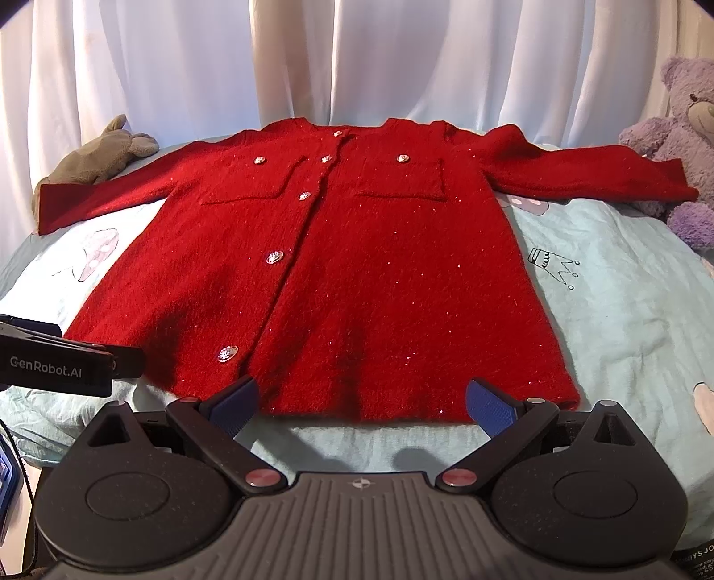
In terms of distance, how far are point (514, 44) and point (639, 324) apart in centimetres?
54.9

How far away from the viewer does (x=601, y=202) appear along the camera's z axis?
1.184ft

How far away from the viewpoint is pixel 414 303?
0.878 ft

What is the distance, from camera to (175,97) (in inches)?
21.69

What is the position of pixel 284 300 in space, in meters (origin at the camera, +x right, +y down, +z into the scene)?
(-0.062, -0.001, 0.264)

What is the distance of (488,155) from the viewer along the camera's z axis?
1.446 feet

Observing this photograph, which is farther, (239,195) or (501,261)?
(239,195)

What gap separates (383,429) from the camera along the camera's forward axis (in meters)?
0.20

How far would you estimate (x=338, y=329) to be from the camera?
249mm

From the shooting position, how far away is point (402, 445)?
0.20 m

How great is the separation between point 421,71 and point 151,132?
0.64 meters

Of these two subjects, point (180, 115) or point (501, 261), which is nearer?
point (501, 261)

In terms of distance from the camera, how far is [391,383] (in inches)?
8.74

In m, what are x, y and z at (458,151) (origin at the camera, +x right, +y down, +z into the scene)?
(0.148, -0.228, 0.454)

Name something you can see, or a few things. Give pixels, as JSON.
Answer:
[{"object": "purple teddy bear", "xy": [678, 147]}]

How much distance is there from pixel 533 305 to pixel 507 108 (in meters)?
0.51

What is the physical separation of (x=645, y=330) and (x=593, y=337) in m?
0.06

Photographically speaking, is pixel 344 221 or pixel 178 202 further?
pixel 178 202
